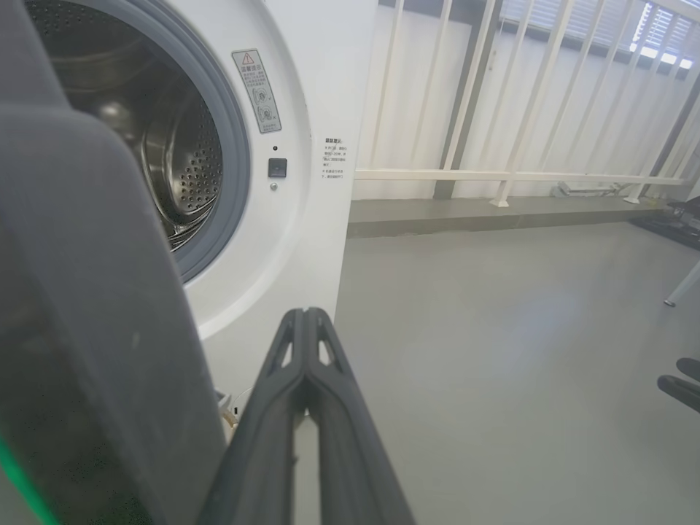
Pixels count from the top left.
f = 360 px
Please report the distance between the lens and the spot at (435, 344). Answer in a sentence. Answer: The spot at (435, 344) is at a depth of 87.9cm.
The spot at (659, 23) is how far from the camera? Answer in a sentence. Answer: The range from the camera to the spot at (659, 23) is 144.2cm.
Figure out whether the spot at (517, 350) or the spot at (312, 229) is nearer the camera. Answer in a sentence. Answer: Between the spot at (312, 229) and the spot at (517, 350), the one that comes first in depth is the spot at (312, 229).
